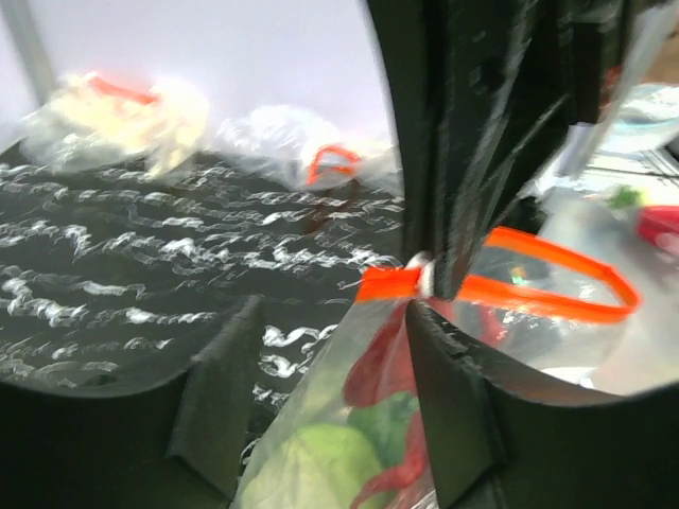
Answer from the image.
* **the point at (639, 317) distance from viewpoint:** 56.5 cm
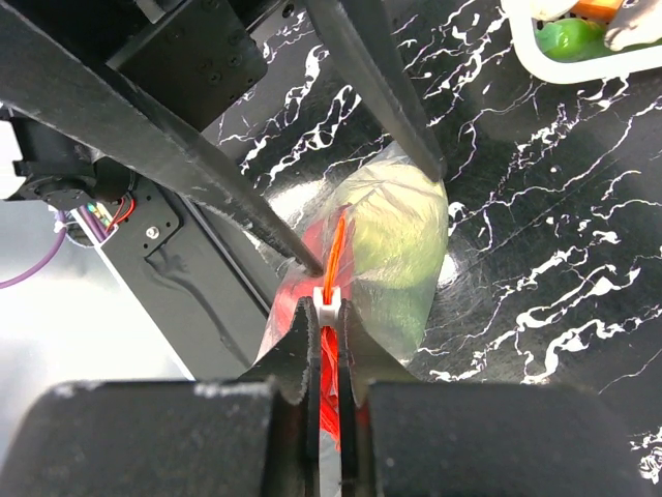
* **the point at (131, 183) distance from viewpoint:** 46.8 cm
